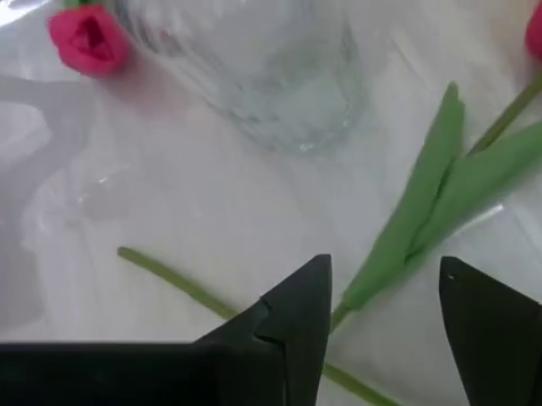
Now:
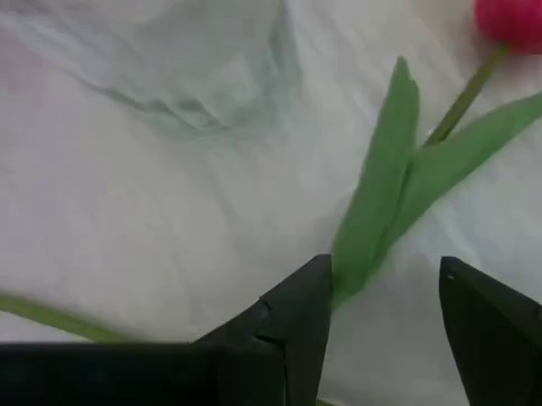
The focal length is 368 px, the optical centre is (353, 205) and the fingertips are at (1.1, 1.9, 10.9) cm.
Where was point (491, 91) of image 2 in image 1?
out of view
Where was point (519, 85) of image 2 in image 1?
out of view
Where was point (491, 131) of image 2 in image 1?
[529, 142]
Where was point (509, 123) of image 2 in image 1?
out of view
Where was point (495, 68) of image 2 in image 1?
out of view
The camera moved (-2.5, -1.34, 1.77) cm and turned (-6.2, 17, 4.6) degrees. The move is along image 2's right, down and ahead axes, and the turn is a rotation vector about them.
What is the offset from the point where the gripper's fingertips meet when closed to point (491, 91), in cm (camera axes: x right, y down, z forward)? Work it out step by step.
In image 1: out of view, so can't triangulate
Depth by eye ~ 13.1 cm
Right of the camera = (x - centre x) * depth / focal length = (491 - 353) * 13.1 / 368 = 4.9 cm
Down from the camera = (y - centre y) * depth / focal length = (91 - 205) * 13.1 / 368 = -4.1 cm
From the fingertips = (right, down, depth) - fingertips = (4.9, -4.1, 13.1) - (1.1, 1.9, 10.9) = (3.8, -6.0, 2.2) cm
Between the fingers? no
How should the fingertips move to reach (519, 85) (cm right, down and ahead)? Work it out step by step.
In image 1: out of view, so can't triangulate
Depth by eye ~ 13.2 cm
Right of the camera = (x - centre x) * depth / focal length = (519 - 353) * 13.2 / 368 = 6.0 cm
Down from the camera = (y - centre y) * depth / focal length = (85 - 205) * 13.2 / 368 = -4.3 cm
From the fingertips = (right, down, depth) - fingertips = (6.0, -4.3, 13.2) - (1.1, 1.9, 10.9) = (4.9, -6.2, 2.3) cm
Between the fingers? no
